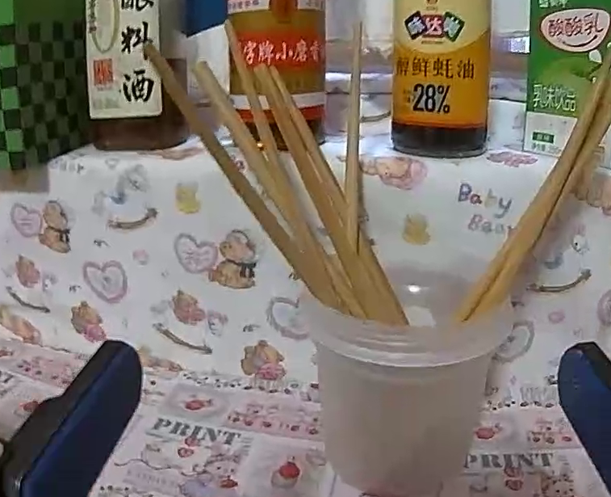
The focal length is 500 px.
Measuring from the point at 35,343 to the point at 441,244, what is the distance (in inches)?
12.52

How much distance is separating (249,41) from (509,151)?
0.568 feet

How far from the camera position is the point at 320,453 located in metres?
0.26

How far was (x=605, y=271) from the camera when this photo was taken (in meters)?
0.26

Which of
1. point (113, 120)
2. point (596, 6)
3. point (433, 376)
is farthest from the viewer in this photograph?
point (113, 120)

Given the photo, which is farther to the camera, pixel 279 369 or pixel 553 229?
pixel 279 369

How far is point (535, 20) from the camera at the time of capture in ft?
0.84

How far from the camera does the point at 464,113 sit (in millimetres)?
260

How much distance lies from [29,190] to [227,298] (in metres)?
0.16

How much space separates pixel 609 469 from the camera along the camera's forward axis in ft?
0.25

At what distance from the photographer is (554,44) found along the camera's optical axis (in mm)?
253

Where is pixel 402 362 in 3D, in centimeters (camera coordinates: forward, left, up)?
(18.4, -3.7, -4.4)

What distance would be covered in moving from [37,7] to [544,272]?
13.98 inches

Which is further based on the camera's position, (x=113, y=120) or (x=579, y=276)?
(x=113, y=120)

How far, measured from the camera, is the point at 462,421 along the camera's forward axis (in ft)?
0.69

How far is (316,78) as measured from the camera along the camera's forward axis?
0.29 metres

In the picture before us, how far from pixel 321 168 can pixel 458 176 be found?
0.08m

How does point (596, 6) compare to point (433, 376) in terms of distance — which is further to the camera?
point (596, 6)

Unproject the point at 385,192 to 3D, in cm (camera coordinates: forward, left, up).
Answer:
(26.6, -4.3, 3.0)

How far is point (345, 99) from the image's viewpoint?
1.197 feet

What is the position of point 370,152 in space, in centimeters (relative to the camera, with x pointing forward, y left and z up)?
(28.5, -3.8, 5.6)

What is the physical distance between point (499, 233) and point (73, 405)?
236 mm

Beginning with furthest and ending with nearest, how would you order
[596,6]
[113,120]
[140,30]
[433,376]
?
[113,120]
[140,30]
[596,6]
[433,376]
